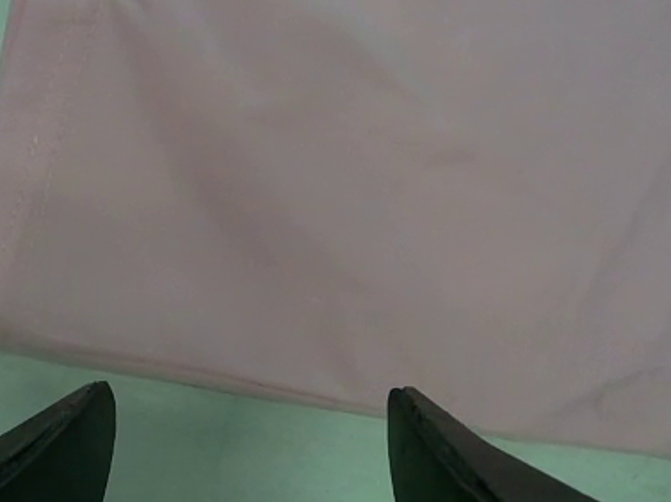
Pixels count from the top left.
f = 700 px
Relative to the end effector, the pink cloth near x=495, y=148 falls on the right.
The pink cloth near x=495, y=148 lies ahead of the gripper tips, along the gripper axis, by 0.123 metres.
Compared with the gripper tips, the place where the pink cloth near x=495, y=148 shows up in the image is higher.
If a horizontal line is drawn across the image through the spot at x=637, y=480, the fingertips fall above it.
